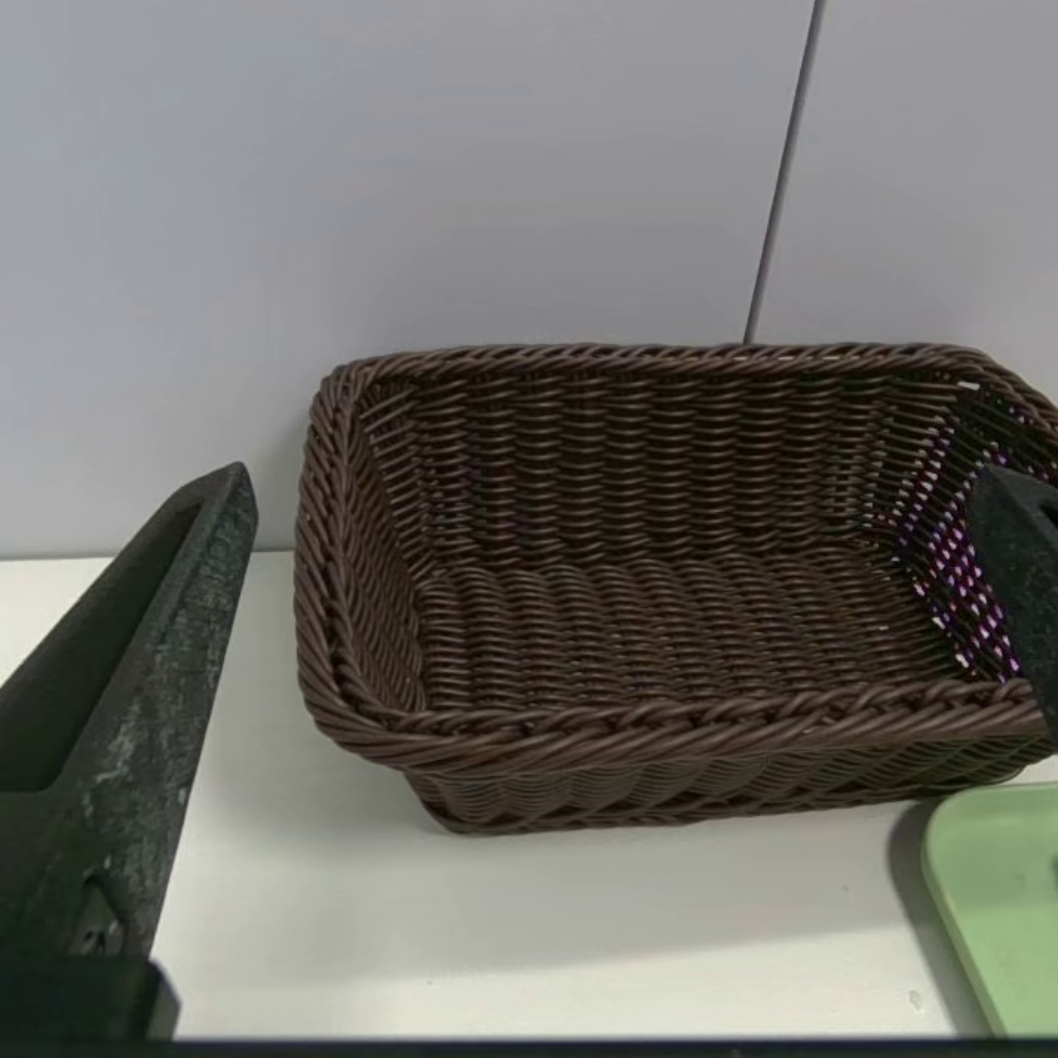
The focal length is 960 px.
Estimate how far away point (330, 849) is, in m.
0.341
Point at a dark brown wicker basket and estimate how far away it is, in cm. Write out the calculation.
Pixel: (683, 615)
Edge pixels: (753, 344), (778, 812)
Apparent size = sqrt((778 - 753)^2 + (812 - 344)^2) = 469 px
Real size ≈ 19.1 cm
Distance = focal length * real size / apparent size = 960 * 19.1 / 469 = 39.1 cm
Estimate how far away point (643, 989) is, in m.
0.307
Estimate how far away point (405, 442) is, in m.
0.403
